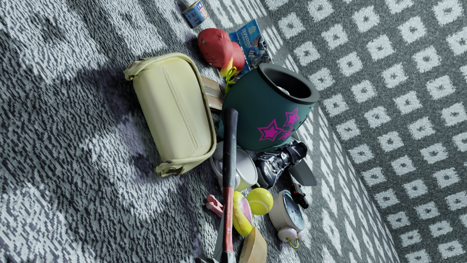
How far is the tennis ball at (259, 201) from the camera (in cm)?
80.5
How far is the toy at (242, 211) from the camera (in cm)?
71.2
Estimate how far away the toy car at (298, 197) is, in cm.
93.9
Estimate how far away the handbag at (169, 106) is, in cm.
63.0
